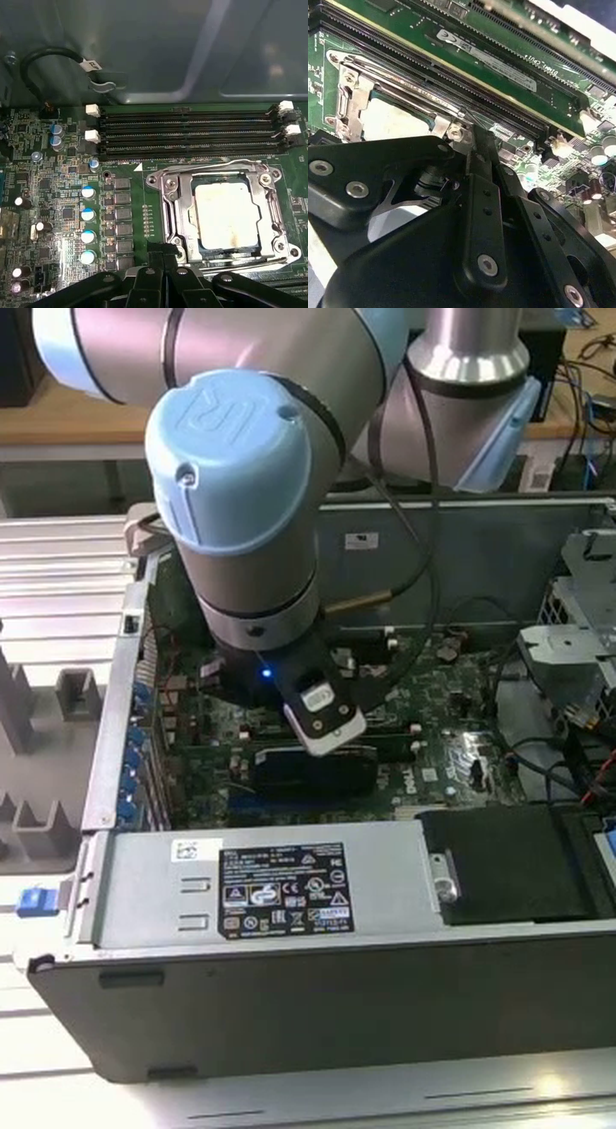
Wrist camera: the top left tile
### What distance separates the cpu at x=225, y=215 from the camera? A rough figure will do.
17 cm

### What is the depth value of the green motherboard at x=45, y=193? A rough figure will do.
17 cm

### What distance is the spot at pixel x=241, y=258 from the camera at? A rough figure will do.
17 cm

